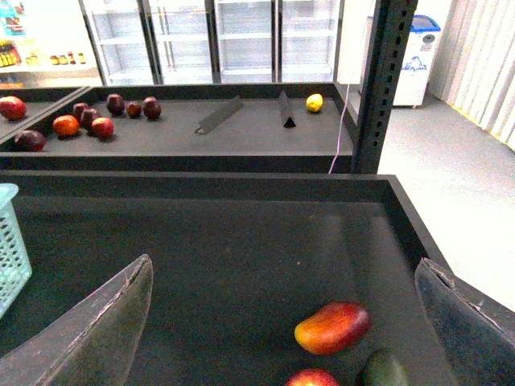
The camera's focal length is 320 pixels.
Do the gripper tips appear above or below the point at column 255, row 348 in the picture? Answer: above
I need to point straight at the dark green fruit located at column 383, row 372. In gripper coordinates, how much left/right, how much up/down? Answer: 6.1 in to the right; 13.2 in down
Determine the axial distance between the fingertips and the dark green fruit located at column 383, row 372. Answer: about 6.6 in
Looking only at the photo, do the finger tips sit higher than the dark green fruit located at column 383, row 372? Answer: yes
